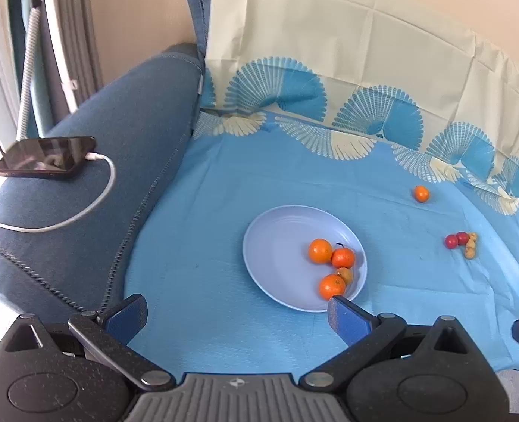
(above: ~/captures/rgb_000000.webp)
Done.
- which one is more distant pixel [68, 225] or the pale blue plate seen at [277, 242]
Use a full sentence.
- Seen from the camera, of pixel [68, 225] and the pale blue plate seen at [277, 242] the further one is the pale blue plate seen at [277, 242].
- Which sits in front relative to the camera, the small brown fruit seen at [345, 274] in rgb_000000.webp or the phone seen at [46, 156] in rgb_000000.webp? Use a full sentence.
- Looking at the small brown fruit seen at [345, 274] in rgb_000000.webp and the phone seen at [46, 156] in rgb_000000.webp, what sits nearer the lens is the phone.
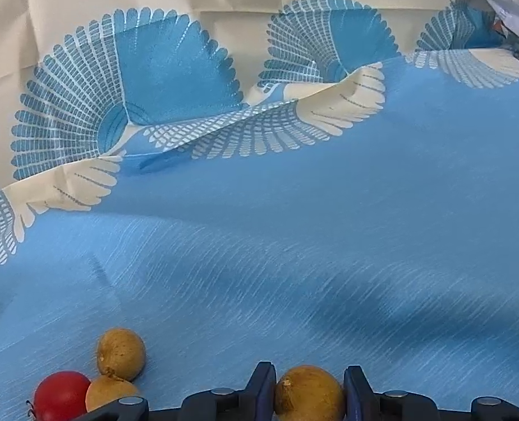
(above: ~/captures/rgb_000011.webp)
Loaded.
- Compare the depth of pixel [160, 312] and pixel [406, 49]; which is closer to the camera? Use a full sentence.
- In this photo, of pixel [160, 312] and pixel [406, 49], the one closer to the camera is pixel [160, 312].
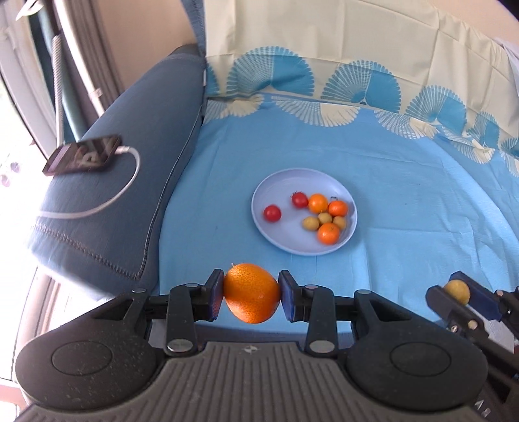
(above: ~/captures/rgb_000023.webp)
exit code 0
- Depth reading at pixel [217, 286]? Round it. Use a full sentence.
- Relative to the camera, pixel [217, 286] sits at a depth of 0.12 m.
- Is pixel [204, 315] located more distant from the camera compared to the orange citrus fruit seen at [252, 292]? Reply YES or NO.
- NO.
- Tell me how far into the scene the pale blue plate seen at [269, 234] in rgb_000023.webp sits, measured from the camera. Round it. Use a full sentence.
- Seen from the camera, the pale blue plate seen at [269, 234] in rgb_000023.webp lies at a depth of 0.41 m.
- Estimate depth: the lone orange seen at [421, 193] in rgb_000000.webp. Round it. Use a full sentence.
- The camera sees the lone orange seen at [421, 193] in rgb_000000.webp at a depth of 0.55 m.
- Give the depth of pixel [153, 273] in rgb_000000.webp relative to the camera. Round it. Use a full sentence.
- The z-distance from the camera to pixel [153, 273] in rgb_000000.webp is 0.36 m.
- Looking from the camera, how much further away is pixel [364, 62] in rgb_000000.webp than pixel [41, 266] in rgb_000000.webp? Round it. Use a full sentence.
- Taking pixel [41, 266] in rgb_000000.webp as the reference, pixel [364, 62] in rgb_000000.webp is farther away by 0.37 m.
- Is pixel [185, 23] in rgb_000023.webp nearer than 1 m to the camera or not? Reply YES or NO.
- YES.
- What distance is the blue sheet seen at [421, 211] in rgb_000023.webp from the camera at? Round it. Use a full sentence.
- The estimated depth of the blue sheet seen at [421, 211] in rgb_000023.webp from the camera is 0.44 m.
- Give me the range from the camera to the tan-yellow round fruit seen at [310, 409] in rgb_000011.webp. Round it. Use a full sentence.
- The tan-yellow round fruit seen at [310, 409] in rgb_000011.webp sits 0.11 m from the camera.
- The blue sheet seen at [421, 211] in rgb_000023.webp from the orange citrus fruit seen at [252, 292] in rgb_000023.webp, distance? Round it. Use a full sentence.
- The distance from the blue sheet seen at [421, 211] in rgb_000023.webp to the orange citrus fruit seen at [252, 292] in rgb_000023.webp is 0.49 m.
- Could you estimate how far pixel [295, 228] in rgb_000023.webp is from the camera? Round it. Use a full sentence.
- Along the camera's viewing axis, pixel [295, 228] in rgb_000023.webp is 0.42 m out.
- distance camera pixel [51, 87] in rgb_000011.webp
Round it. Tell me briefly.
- Pixel [51, 87] in rgb_000011.webp is at a depth of 0.39 m.
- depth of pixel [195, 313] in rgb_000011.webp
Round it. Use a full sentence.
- Pixel [195, 313] in rgb_000011.webp has a depth from the camera of 0.21 m.
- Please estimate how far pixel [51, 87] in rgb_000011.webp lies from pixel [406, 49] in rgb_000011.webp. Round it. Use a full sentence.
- Pixel [51, 87] in rgb_000011.webp and pixel [406, 49] in rgb_000011.webp are 0.49 m apart.
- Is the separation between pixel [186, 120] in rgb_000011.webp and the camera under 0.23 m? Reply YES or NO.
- NO.
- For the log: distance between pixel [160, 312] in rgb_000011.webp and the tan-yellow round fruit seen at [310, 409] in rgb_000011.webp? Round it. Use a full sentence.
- The distance from pixel [160, 312] in rgb_000011.webp to the tan-yellow round fruit seen at [310, 409] in rgb_000011.webp is 0.12 m.
